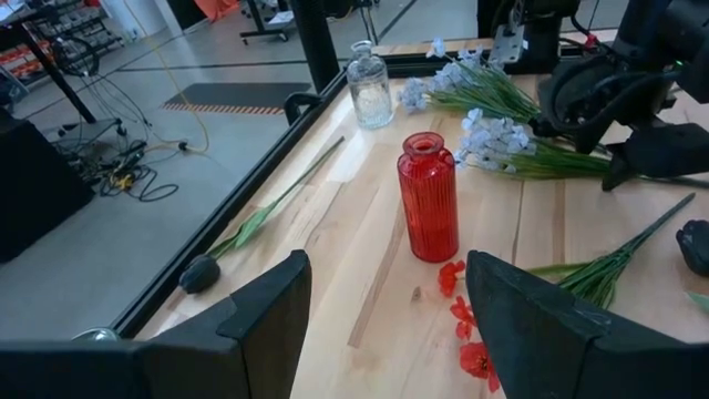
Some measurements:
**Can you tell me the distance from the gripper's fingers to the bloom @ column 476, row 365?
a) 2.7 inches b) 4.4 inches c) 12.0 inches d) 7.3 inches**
d

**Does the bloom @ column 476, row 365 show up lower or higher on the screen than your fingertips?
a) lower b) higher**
a

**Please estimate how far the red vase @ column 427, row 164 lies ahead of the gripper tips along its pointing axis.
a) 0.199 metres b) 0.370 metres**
a

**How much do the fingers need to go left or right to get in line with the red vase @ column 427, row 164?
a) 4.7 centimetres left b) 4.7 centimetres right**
b

